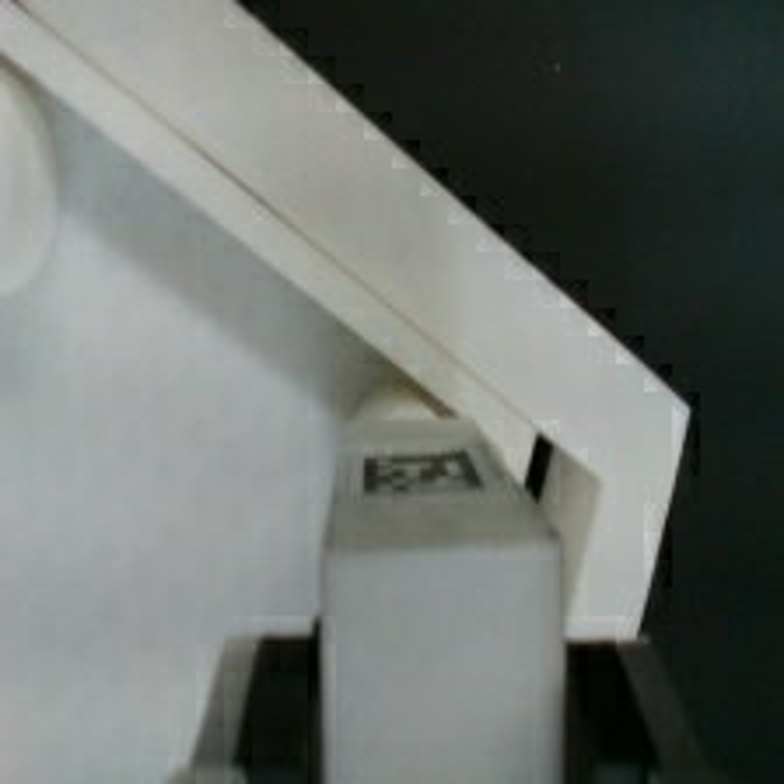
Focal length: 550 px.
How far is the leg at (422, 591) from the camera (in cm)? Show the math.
Actual size ≈ 3.0 cm
Edge pixels: (323, 591), (561, 591)
Size in pixels = 561 - 323 = 238 px
Depth = focal length × actual size / size in pixels = 550 × 3.0 / 238 = 6.9 cm
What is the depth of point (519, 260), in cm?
13.6
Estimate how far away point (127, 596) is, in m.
0.15
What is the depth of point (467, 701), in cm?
7.0
